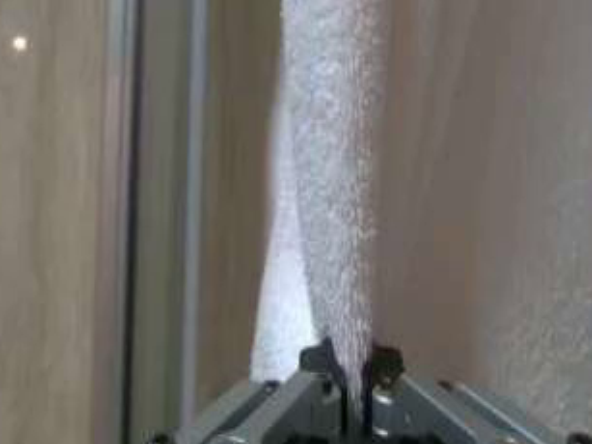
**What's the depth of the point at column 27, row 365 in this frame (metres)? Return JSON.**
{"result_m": 0.861}

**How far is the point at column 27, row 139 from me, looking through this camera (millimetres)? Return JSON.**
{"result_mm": 855}

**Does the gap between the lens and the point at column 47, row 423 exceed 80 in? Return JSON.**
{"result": false}

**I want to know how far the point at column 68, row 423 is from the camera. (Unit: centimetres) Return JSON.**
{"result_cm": 87.4}

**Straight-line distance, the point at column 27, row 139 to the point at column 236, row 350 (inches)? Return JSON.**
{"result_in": 14.0}

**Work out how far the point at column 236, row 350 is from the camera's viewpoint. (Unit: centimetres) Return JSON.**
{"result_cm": 89.7}

